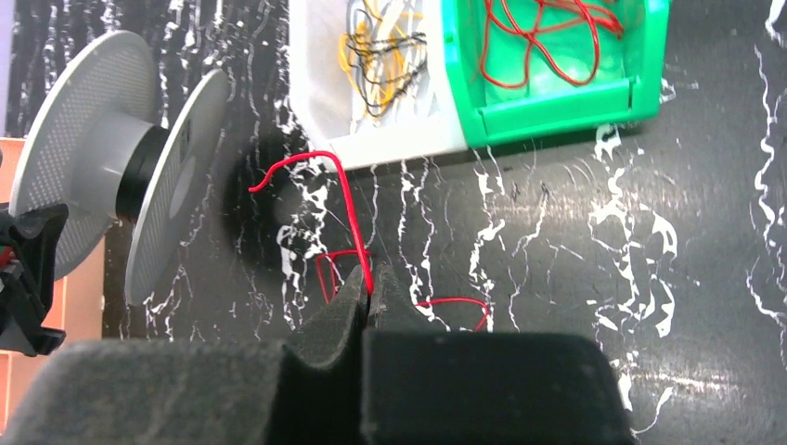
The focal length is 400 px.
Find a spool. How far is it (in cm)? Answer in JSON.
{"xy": [113, 166], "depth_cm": 27.7}
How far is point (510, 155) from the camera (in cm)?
30.9
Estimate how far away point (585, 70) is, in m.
0.286
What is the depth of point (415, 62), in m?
0.334
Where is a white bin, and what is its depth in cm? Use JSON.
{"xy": [424, 134], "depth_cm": 29.7}
